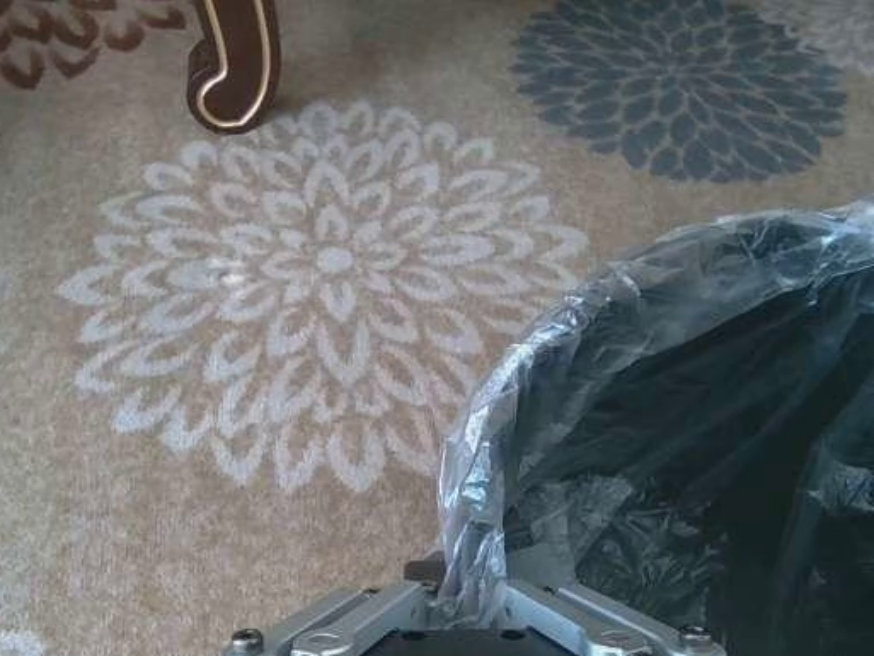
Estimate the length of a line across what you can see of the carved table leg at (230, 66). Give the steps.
Actual span ≈ 8.9 cm
Edge pixels: (189, 66), (280, 66)
Span in pixels = 280 - 189 = 91 px
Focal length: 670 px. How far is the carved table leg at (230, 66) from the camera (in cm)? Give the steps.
Distance from the camera = focal length * actual span / span in pixels = 670 * 8.9 / 91 = 65.5 cm
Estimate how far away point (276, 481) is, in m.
0.479
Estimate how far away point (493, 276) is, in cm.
58.8
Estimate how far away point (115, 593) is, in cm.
43.3
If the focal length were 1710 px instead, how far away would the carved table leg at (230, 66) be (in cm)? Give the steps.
Distance from the camera = focal length * actual span / span in pixels = 1710 * 8.9 / 91 = 167.2 cm
